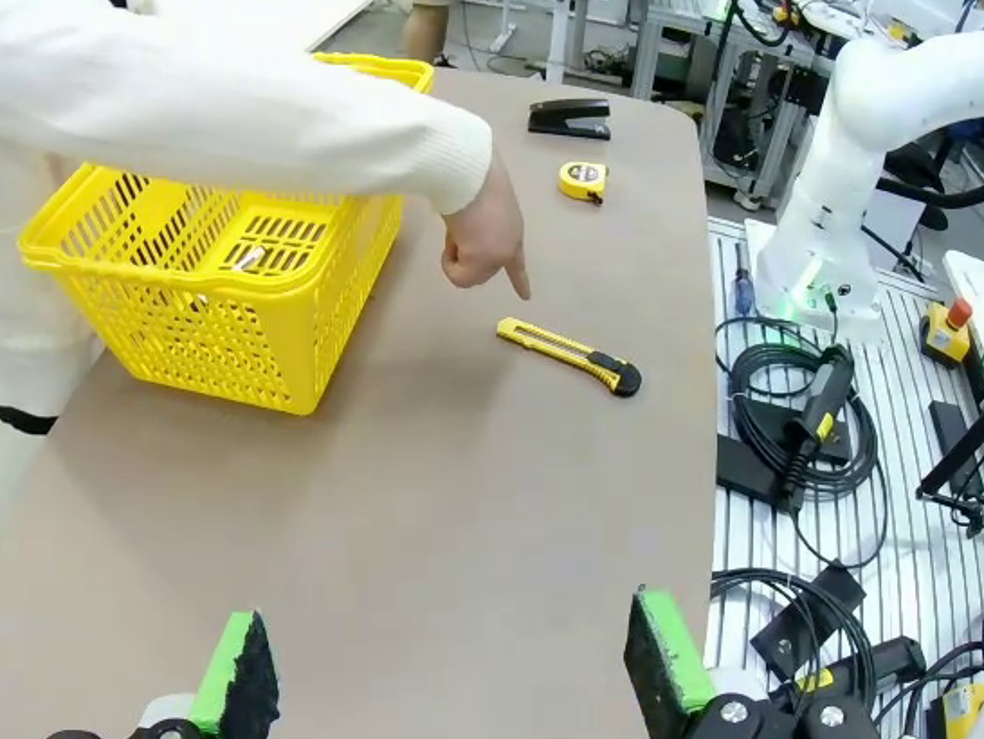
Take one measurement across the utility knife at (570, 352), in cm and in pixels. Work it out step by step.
True size ~ 14.3 cm
Edge pixels: (504, 320), (639, 387)
Apparent size = sqrt((639 - 504)**2 + (387 - 320)**2) = 151 px
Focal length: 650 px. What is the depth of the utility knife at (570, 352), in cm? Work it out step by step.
Depth = focal length * true size / apparent size = 650 * 14.3 / 151 = 61.6 cm
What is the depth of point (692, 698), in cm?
9.9
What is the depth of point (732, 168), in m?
2.147
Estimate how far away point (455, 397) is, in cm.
57.2
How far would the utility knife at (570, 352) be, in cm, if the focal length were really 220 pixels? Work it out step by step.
Depth = focal length * true size / apparent size = 220 * 14.3 / 151 = 20.8 cm
